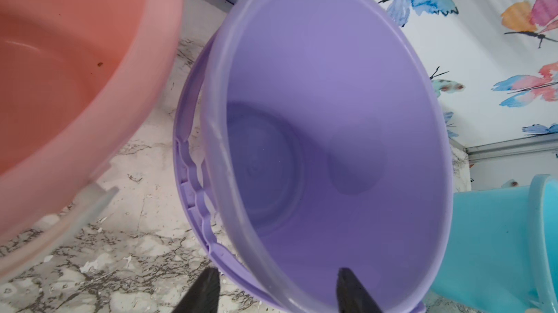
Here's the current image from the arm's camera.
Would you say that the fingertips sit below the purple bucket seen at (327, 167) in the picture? yes
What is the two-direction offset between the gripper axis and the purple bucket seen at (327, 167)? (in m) right: 0.064 and down: 0.058
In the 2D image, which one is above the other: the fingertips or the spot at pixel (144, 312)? the fingertips
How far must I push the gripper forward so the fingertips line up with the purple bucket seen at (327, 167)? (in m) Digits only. 0.174
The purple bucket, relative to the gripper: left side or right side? right
